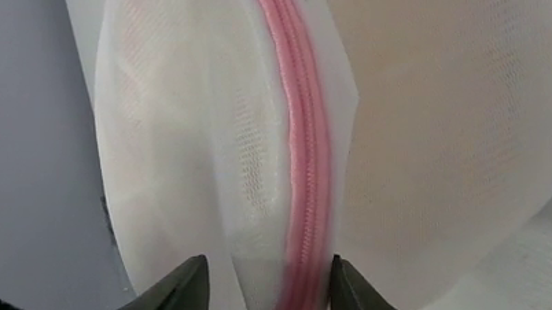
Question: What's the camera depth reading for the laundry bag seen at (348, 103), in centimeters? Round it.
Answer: approx. 14 cm

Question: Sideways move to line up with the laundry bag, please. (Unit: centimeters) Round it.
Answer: right by 2 cm

